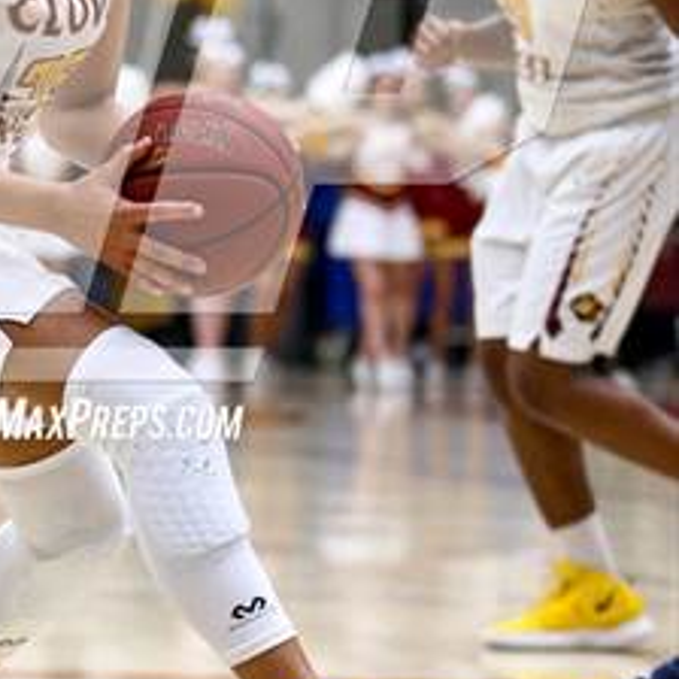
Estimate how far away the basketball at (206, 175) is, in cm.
475.0
